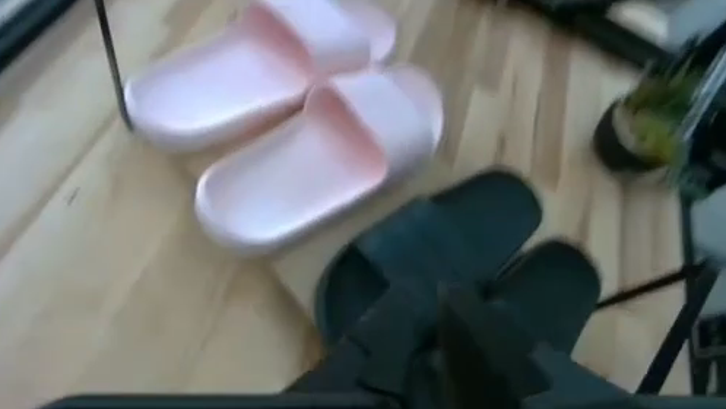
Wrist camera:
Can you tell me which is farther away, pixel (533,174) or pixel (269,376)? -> Pixel (533,174).
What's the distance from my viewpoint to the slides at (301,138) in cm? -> Approximately 39.2 cm.
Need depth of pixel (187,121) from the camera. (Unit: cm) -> Approximately 37.2 cm.
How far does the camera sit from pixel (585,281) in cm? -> Approximately 39.4 cm.
